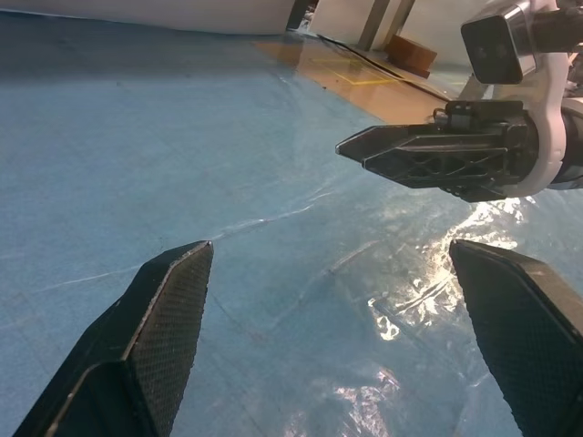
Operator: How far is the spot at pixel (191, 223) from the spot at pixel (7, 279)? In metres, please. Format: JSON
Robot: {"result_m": 0.104}
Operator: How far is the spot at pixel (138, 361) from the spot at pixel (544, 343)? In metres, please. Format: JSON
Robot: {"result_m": 0.073}
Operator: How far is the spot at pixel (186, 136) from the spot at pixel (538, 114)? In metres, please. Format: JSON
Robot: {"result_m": 0.279}
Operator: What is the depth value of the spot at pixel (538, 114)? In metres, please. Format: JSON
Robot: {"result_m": 0.203}
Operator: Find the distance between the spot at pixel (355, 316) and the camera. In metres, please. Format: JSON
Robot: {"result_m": 0.218}
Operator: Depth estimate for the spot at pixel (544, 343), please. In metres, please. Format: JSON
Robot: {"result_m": 0.067}
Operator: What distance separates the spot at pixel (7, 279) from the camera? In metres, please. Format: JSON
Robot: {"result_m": 0.171}
